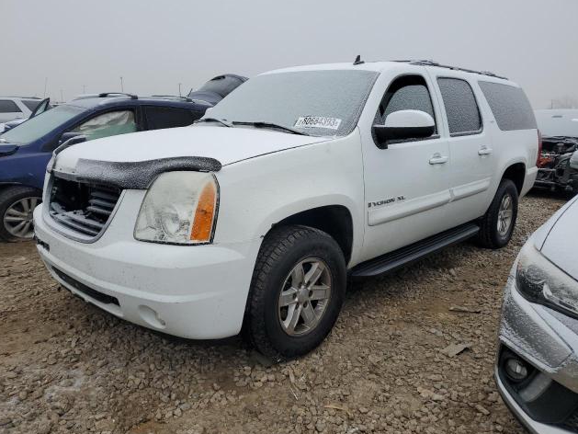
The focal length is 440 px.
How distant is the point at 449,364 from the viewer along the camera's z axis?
8.10ft

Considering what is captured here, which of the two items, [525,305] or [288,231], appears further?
[288,231]

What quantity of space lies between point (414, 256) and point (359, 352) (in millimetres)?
916

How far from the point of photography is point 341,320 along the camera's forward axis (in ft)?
9.52

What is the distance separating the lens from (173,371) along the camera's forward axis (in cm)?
233

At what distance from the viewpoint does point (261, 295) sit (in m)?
2.11

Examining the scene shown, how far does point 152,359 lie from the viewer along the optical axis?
7.93 feet

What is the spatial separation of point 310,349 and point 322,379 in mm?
200

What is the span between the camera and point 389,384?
228 centimetres

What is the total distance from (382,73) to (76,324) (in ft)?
8.43

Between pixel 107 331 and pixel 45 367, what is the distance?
404mm

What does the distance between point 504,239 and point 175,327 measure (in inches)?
146

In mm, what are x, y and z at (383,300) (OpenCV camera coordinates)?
(698, 613, 3232)

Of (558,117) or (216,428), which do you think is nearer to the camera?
(216,428)

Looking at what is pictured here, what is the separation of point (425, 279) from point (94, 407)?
264cm

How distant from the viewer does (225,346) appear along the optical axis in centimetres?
254

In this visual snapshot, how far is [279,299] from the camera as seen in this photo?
2.23m

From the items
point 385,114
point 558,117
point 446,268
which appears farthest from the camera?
point 558,117

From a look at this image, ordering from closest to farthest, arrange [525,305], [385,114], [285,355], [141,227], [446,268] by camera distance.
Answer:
[525,305] → [141,227] → [285,355] → [385,114] → [446,268]

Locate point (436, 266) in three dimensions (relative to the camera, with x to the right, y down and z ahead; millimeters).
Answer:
(1337, 445, 3966)

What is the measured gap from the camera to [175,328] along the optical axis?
1.96 metres

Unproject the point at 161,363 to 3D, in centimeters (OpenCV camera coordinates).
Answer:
(-70, 80, 239)

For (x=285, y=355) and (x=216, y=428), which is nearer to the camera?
(x=216, y=428)
